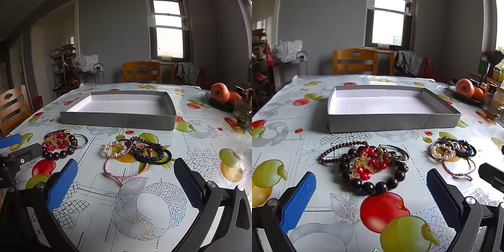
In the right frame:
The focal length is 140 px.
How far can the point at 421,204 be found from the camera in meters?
0.141

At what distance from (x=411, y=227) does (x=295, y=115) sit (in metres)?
0.324

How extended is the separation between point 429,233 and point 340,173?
0.433ft

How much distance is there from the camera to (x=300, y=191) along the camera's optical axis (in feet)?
0.261

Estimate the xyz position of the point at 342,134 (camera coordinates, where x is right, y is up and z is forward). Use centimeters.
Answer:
(-6.3, -1.5, 24.9)

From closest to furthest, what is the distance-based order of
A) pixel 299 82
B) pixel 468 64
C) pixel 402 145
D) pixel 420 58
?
pixel 402 145, pixel 299 82, pixel 468 64, pixel 420 58

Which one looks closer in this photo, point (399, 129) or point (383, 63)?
point (399, 129)

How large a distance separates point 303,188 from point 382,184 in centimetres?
9.1

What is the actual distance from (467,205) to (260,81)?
9.202 ft

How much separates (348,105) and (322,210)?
27.5cm

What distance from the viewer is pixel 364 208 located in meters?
0.134

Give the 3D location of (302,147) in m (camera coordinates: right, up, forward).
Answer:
(-0.124, -0.034, 0.205)

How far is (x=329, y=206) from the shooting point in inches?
5.07

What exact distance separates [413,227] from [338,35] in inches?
59.35

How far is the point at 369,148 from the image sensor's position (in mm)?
187

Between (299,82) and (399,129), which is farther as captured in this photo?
(299,82)

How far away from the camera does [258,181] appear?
0.130 m

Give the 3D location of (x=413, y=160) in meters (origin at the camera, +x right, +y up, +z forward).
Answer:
(0.054, -0.053, 0.207)

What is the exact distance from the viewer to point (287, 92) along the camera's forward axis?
0.439m

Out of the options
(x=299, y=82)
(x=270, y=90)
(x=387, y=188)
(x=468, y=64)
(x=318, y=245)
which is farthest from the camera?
(x=270, y=90)

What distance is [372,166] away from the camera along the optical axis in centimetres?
18.2

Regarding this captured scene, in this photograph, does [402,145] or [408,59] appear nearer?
[402,145]

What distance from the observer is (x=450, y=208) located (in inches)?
2.67
